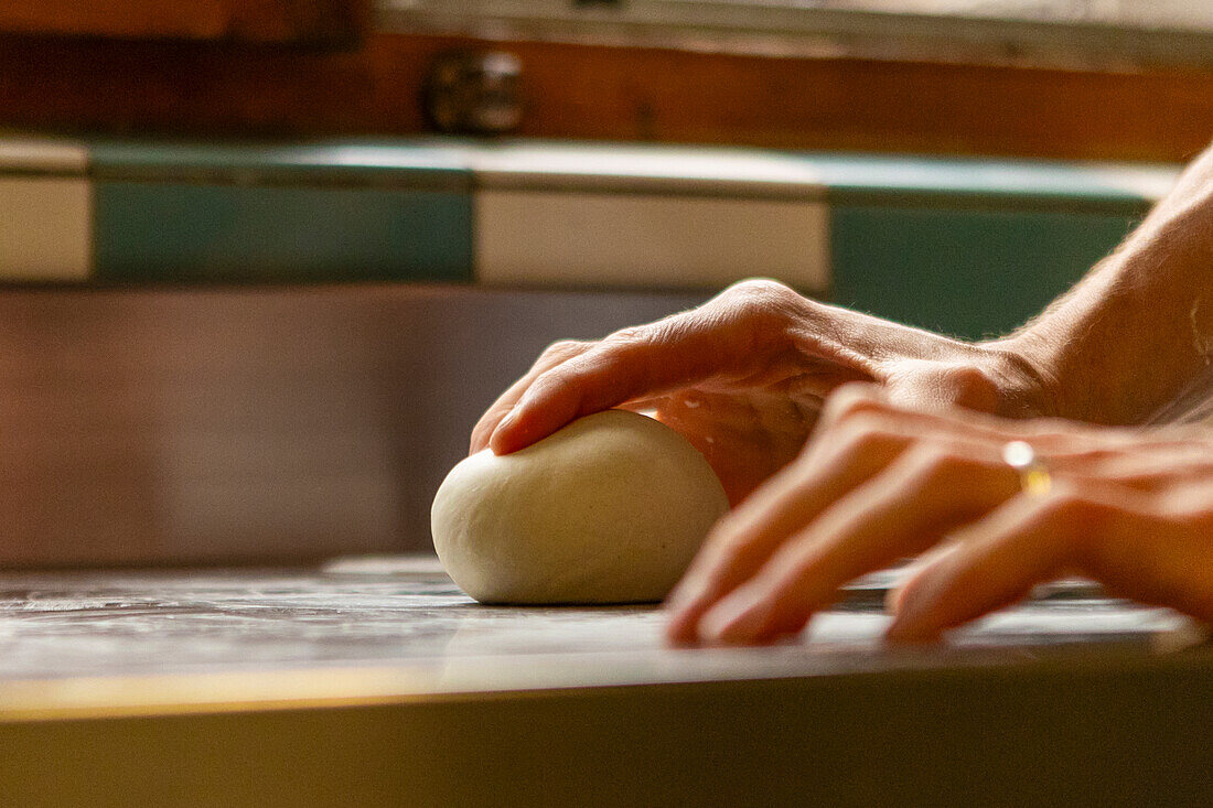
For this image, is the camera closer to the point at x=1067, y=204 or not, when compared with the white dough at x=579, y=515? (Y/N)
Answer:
N
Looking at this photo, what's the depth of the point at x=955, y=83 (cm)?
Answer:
Around 92.3 cm.
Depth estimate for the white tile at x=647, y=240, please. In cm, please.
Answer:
It's 81.8 cm away.
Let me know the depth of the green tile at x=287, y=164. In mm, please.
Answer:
775 mm, roughly.
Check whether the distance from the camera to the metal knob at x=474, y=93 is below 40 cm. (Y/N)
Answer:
N
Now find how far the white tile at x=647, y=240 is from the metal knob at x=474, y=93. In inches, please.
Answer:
roughly 4.0 in
